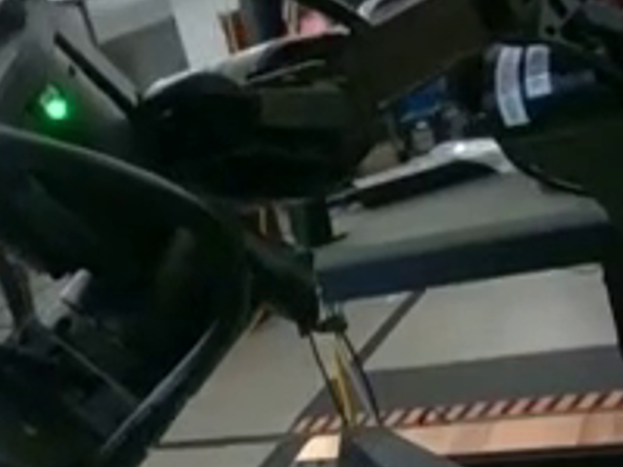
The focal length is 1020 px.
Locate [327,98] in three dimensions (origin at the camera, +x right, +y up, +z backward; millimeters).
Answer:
(3, 45, -356)

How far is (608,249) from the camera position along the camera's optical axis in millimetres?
1072

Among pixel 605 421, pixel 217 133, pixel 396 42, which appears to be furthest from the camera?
pixel 605 421

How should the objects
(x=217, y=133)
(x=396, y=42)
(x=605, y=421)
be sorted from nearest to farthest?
1. (x=217, y=133)
2. (x=396, y=42)
3. (x=605, y=421)

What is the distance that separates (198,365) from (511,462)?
59.7cm

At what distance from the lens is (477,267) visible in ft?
3.700

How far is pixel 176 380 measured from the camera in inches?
12.67

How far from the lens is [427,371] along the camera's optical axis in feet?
11.697

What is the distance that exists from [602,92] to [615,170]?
68 mm

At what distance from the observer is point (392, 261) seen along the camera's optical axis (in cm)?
116.3

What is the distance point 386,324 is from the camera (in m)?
4.118

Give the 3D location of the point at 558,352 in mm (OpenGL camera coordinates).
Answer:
(744, -379, -3435)

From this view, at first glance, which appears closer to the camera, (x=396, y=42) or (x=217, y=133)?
(x=217, y=133)

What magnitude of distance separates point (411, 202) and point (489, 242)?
249 mm

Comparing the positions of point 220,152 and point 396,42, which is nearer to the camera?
point 220,152

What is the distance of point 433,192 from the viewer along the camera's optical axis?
138.8cm

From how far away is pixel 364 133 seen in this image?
0.388 m

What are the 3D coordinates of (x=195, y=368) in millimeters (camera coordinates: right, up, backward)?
(-37, -43, -326)

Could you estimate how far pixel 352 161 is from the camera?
378 mm

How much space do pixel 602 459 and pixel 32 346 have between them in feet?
2.051

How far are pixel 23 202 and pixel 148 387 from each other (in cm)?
7.4

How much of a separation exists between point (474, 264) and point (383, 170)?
41.3cm
